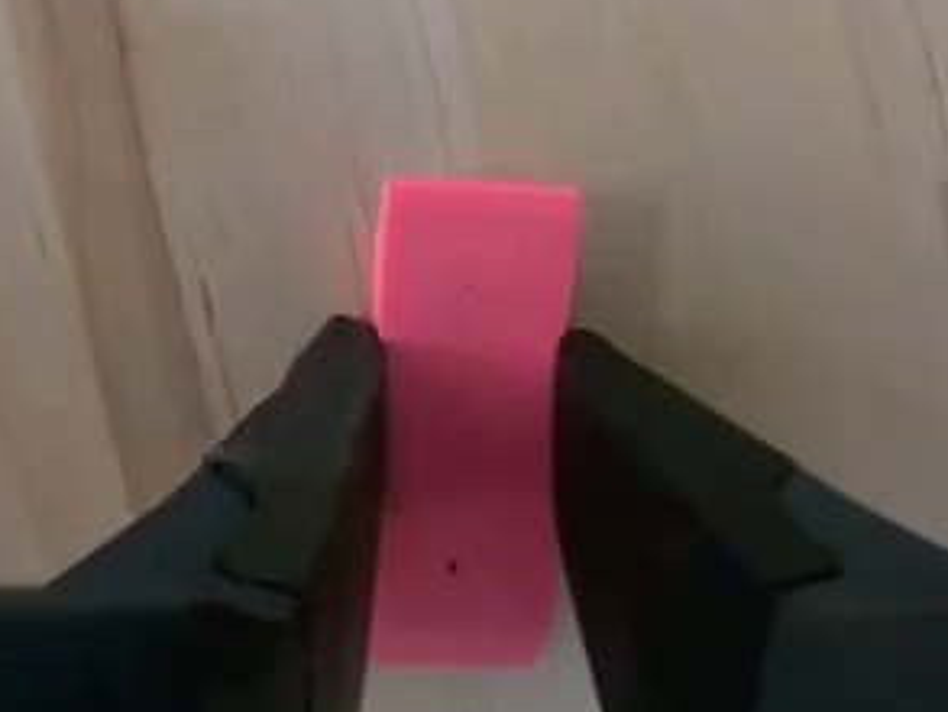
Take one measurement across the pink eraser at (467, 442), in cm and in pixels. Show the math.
True size ≈ 4.4 cm
Opposite edges: (458, 669), (479, 184)
Apparent size = sqrt((479 - 458)^2 + (669 - 184)^2) = 485 px
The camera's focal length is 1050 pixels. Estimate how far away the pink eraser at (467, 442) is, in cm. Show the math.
Distance = focal length * true size / apparent size = 1050 * 4.4 / 485 = 9.5 cm
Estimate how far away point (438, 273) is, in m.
0.095
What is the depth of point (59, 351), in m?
0.107
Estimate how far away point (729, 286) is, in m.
0.116
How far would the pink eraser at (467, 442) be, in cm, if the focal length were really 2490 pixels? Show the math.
Distance = focal length * true size / apparent size = 2490 * 4.4 / 485 = 22.6 cm
